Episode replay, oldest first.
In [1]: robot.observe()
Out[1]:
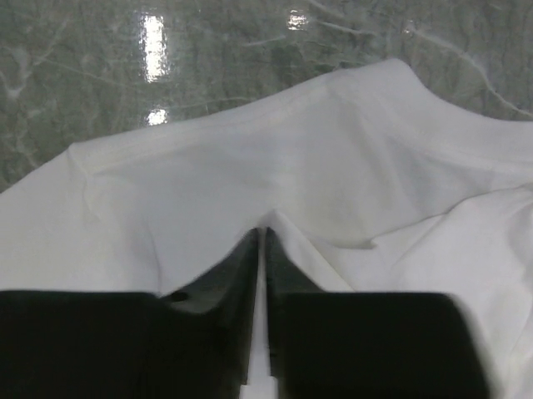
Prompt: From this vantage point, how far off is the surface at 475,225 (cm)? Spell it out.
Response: seventeen centimetres

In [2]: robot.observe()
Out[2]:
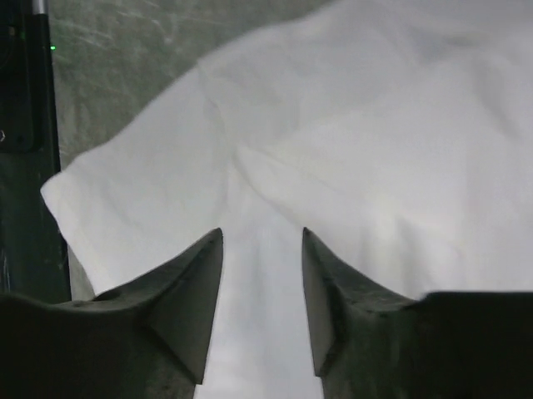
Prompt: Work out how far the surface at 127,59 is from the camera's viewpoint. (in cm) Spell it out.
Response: twenty-seven centimetres

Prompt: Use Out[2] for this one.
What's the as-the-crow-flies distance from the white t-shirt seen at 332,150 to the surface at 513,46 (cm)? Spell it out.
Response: twelve centimetres

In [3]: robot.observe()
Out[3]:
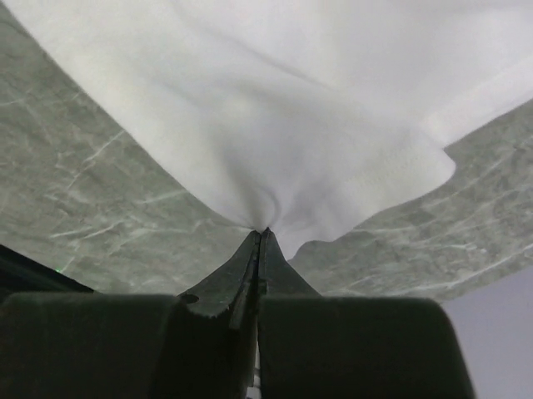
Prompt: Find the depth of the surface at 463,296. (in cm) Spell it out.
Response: thirty-two centimetres

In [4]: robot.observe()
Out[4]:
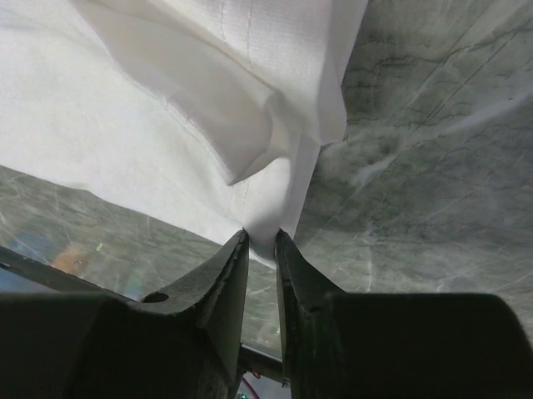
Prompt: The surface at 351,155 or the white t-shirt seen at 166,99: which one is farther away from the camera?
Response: the surface at 351,155

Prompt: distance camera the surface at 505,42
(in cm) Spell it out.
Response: seven centimetres

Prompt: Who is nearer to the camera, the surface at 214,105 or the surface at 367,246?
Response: the surface at 214,105

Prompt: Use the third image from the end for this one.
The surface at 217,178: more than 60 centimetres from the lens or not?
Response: no

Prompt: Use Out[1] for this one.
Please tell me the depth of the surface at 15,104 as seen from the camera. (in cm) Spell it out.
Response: fifteen centimetres

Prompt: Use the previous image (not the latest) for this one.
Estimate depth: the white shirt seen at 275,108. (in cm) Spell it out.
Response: fifteen centimetres

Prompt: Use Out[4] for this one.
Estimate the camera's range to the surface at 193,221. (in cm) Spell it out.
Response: seventeen centimetres

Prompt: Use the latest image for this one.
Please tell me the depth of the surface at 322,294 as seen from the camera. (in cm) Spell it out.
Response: eight centimetres

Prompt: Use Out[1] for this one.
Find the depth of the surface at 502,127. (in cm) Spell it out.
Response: sixteen centimetres

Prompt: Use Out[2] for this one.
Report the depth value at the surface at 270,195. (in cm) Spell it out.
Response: twenty-five centimetres

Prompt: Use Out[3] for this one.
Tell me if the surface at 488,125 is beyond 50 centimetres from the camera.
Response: no

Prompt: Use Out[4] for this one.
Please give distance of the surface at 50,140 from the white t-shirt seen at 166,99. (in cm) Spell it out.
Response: eleven centimetres

